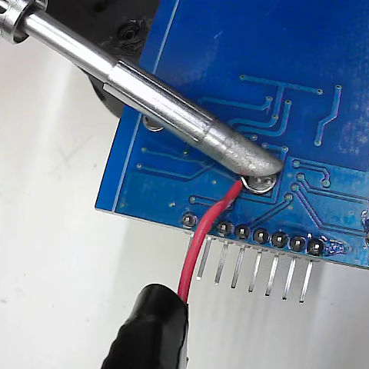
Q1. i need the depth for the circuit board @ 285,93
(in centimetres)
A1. 15.2 centimetres

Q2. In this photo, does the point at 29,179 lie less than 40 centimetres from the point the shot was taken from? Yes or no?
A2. yes

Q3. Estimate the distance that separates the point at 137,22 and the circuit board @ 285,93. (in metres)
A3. 0.060 metres

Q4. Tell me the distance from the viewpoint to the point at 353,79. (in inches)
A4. 5.9 inches

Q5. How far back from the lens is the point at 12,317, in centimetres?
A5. 23.6 centimetres

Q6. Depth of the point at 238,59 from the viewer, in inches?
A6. 6.2 inches

